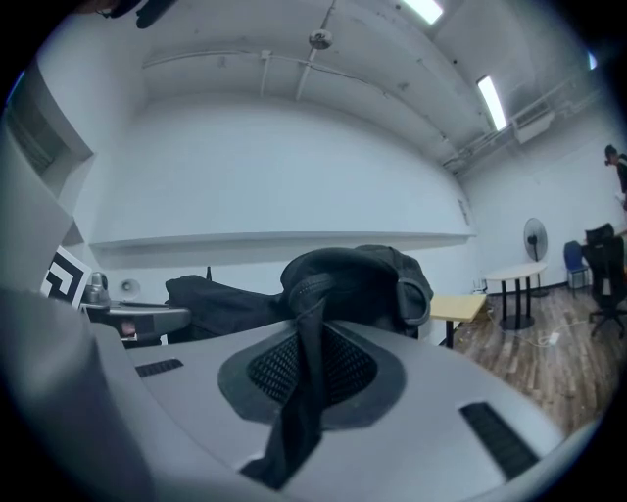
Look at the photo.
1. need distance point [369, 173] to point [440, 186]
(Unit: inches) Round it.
Roughly 66 inches
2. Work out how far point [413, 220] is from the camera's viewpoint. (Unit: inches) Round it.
Roughly 53 inches
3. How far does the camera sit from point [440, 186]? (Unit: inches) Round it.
Roughly 75 inches
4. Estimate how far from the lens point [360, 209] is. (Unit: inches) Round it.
Roughly 43 inches
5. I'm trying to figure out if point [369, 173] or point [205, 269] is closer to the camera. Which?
Point [205, 269]
